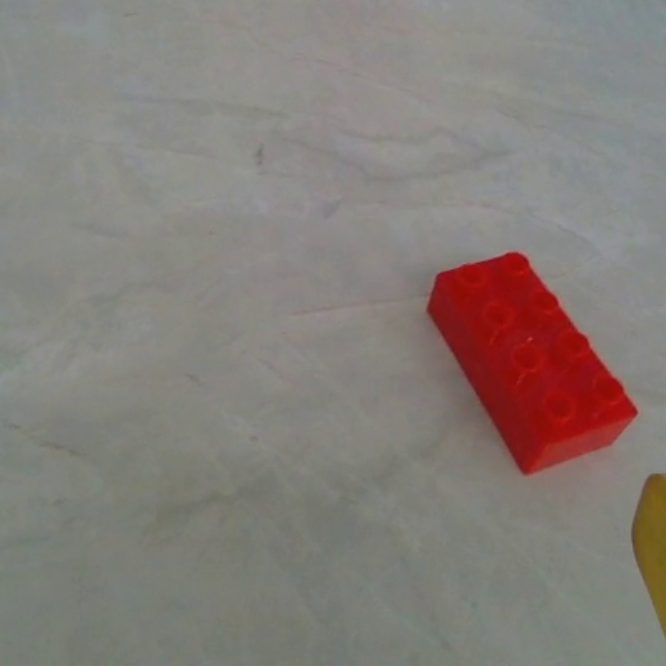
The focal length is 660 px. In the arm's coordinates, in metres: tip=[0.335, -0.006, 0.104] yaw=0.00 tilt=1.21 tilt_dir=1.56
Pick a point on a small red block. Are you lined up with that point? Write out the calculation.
Small red block: pixel (532, 360)
Going straight down, the gripper lands at: (284, 663)
Offset right in the picture ≈ 0.069 m
Offset up in the picture ≈ 0.072 m
Picture right, in the arm's axes = (cos(yaw), sin(yaw)) = (cos(0.00), sin(0.00)) = (1.000, 0.000)
Picture up, in the arm's axes = (-sin(yaw), cos(yaw)) = (0.000, 1.000)
Move = offset right × picture right + offset up × picture up = 0.069 × (1.000, 0.000) + 0.072 × (0.000, 1.000) = (0.069, 0.072) m
Target = tip + move = (0.335, -0.006) + (0.069, 0.072) = (0.404, 0.066) m
Length of the move = √(0.069² + 0.072²) = 0.100 m
Lined up (within 0.02 m)? 0.100 ≥ 0.02, so no
